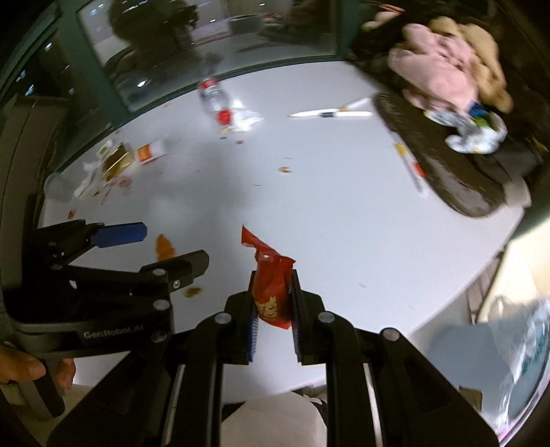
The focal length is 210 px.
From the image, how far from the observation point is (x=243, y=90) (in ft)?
1.66

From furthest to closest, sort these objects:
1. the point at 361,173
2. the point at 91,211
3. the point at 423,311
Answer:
the point at 91,211
the point at 361,173
the point at 423,311

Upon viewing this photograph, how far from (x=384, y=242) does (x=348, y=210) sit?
7.7 cm

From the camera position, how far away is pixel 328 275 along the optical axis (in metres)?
0.28

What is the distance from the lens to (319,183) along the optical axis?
346 mm

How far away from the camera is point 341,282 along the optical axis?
0.901ft

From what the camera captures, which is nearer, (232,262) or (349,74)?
(232,262)

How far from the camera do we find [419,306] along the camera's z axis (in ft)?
0.79

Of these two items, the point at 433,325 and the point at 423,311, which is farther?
the point at 433,325

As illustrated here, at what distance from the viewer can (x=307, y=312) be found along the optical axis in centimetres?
8.3

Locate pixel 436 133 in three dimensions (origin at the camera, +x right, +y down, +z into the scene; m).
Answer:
(0.368, -0.210, 0.331)

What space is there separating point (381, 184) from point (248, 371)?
1.208 feet

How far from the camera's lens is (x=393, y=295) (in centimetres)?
25.5

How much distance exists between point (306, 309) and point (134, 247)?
36.4cm

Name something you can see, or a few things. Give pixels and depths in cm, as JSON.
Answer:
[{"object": "plastic bottle", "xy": [215, 100], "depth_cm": 43.8}, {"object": "gold box", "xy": [118, 165], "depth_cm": 40.5}, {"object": "dark tray", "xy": [447, 165], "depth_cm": 29.7}, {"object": "white-orange cup", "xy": [151, 151], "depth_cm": 39.1}, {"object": "red snack wrapper", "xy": [270, 275], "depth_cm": 10.2}, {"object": "white table", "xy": [309, 206], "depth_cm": 33.0}]

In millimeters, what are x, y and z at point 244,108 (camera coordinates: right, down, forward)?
(-72, -298, 464)

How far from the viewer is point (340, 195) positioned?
33.2 cm

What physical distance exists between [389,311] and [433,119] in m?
0.45
